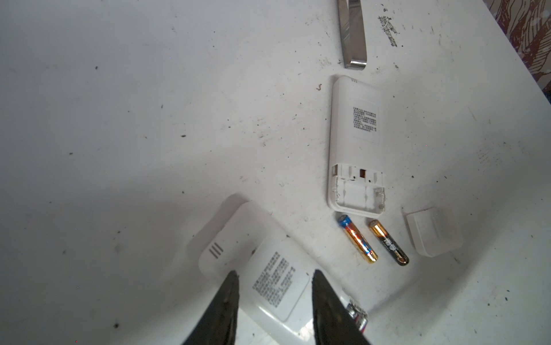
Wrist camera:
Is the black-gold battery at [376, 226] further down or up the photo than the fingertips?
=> In the photo, the black-gold battery at [376, 226] appears further up.
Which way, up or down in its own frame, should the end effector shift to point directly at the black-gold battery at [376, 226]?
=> It's down in the gripper's frame.
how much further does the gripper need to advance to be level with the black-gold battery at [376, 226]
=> 6.9 cm.
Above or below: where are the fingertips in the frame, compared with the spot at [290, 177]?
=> In the frame, the fingertips are below the spot at [290, 177].
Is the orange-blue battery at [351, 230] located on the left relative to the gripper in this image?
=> no
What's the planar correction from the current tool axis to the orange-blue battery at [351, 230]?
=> It's 6.6 cm right and 2.9 cm down.
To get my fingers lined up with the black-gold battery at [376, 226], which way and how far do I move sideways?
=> About 9.2 cm right, I think.
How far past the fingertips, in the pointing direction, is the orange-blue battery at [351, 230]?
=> Roughly 6.1 cm ahead of the tips.
